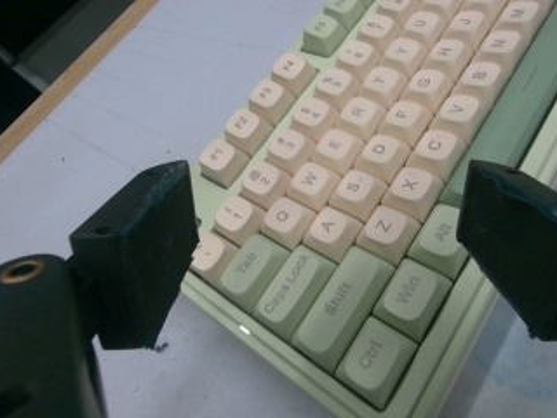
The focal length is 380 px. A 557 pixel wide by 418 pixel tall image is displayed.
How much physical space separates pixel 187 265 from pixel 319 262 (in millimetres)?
51

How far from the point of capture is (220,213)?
0.16 metres

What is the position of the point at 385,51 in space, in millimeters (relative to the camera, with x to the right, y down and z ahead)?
(49, -72, 170)

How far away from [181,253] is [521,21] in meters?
0.16

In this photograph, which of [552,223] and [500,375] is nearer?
[552,223]

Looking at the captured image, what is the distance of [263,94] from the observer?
7.11 inches

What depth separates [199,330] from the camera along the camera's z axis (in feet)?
0.58

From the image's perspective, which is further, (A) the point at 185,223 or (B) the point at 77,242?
(A) the point at 185,223

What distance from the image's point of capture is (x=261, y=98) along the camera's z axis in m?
0.18

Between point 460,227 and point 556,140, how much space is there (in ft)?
0.22

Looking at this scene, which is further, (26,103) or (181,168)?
(26,103)

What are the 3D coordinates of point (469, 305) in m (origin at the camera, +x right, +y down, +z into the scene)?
(0.061, 0.031, 0.116)

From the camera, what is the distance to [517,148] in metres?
0.13

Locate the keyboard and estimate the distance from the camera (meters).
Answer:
(348, 216), 0.140 meters

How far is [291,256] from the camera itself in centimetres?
14.0

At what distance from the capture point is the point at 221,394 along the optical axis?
15.7cm

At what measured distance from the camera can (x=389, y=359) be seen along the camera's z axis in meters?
0.11
